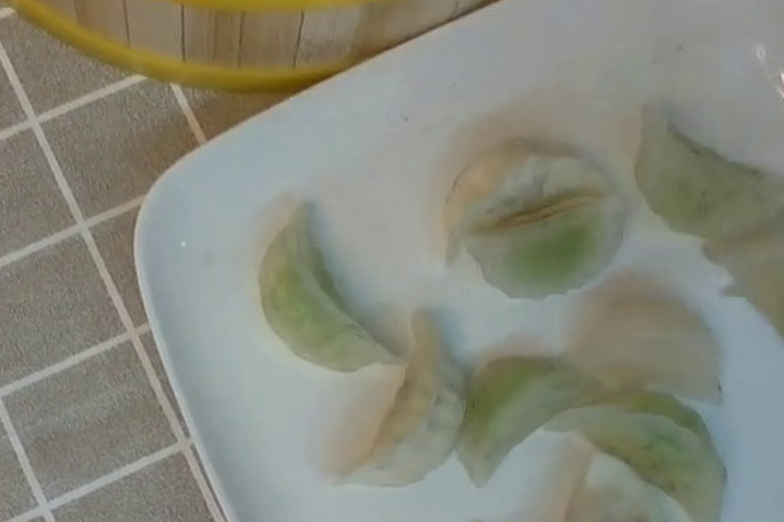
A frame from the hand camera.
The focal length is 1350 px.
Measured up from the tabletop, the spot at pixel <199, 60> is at 2.0 cm.
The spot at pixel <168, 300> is 2.1 cm above the tabletop.
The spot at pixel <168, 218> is 2.3 cm above the tabletop.
